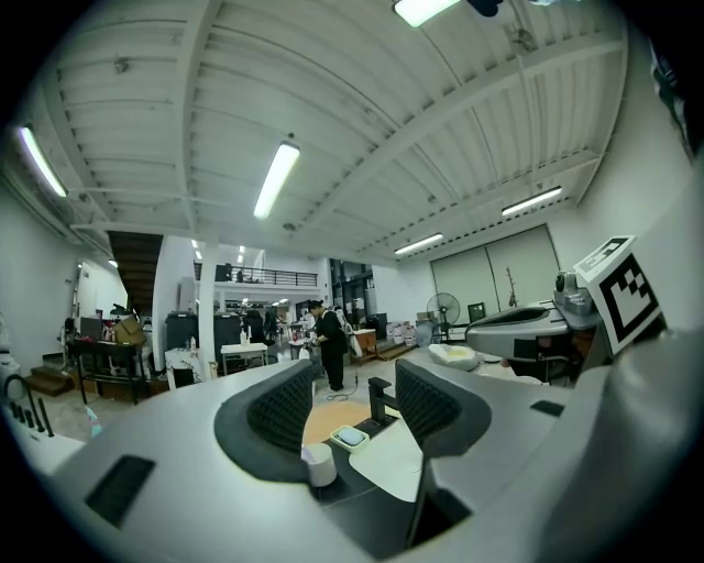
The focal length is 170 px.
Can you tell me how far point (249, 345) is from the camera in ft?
7.72

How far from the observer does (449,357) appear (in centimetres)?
244.2

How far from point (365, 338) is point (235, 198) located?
368.4 cm

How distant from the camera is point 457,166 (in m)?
1.75

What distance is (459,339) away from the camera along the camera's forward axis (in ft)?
12.87

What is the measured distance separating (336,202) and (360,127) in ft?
3.41

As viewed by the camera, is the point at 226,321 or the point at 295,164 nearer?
the point at 295,164

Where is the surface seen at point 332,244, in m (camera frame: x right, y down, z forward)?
(-0.518, -0.862, 3.987)

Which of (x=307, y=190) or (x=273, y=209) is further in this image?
(x=273, y=209)

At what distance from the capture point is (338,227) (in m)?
3.18

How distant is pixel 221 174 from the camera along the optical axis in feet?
4.88

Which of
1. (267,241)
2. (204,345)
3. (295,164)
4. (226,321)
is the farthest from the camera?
(267,241)

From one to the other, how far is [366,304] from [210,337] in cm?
423.5

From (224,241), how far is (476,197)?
14.916ft

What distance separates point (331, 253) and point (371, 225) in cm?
123.7

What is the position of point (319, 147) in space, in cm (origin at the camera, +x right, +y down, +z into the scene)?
(-36.3, -139.5, 146.5)

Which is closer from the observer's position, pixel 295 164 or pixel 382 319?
pixel 295 164

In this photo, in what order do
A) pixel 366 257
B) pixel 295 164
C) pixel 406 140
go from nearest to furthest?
pixel 406 140
pixel 295 164
pixel 366 257

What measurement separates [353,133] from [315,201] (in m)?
1.21

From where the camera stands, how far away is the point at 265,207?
1.81m

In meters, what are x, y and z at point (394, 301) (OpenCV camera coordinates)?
(1.344, 0.735, 5.419)

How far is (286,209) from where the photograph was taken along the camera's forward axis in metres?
2.44

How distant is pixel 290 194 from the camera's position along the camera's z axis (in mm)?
2120
